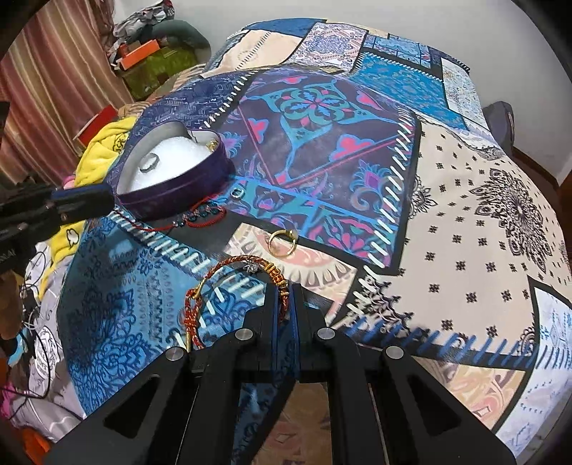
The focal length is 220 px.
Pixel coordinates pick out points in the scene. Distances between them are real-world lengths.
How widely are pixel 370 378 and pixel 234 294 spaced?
9.2 cm

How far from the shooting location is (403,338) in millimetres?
86

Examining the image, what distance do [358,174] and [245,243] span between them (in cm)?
10.5

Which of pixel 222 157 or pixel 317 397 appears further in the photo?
pixel 222 157

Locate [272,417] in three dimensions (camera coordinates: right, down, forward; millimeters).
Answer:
(-4, 99, 91)

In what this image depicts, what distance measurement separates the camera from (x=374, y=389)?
0.207 feet

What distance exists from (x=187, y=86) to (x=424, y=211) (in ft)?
1.177

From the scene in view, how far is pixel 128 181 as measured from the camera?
157 mm

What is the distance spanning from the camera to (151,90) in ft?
3.810

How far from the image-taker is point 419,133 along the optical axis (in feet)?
0.524

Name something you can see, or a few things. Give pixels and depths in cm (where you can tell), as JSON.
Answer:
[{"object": "red cord bracelet", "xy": [200, 216]}, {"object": "red-and-gold braided bracelet", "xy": [229, 272]}, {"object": "small silver ring", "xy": [237, 193]}, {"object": "purple heart-shaped tin", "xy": [179, 193], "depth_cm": 15.9}, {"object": "gold ring", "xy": [282, 243]}]

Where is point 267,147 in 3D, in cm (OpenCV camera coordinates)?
(-1.0, -8.0, 18.8)

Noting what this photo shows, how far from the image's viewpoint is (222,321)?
4.73 inches

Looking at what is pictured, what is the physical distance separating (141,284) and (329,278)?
0.133 metres

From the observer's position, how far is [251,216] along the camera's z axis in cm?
16.1

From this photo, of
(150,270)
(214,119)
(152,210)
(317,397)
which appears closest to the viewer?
(317,397)

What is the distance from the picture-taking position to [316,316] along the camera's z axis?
93 millimetres

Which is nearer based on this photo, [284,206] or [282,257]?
[282,257]
